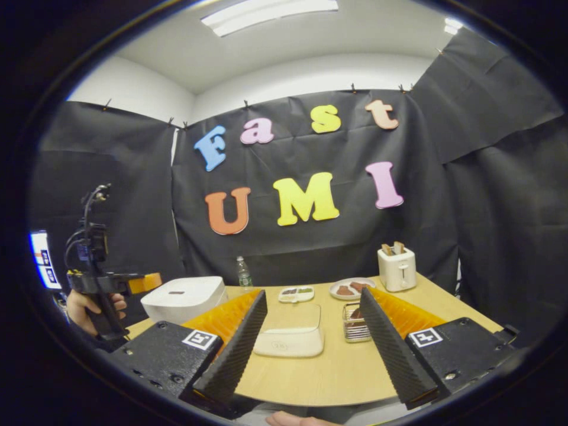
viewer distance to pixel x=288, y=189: 1126 millimetres
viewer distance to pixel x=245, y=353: 81 millimetres
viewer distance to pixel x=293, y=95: 1260 millimetres
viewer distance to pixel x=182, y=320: 385 millimetres
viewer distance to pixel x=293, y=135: 1155 millimetres
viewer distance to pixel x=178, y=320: 383 millimetres
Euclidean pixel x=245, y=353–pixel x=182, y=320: 465 millimetres
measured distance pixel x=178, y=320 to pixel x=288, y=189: 949 millimetres
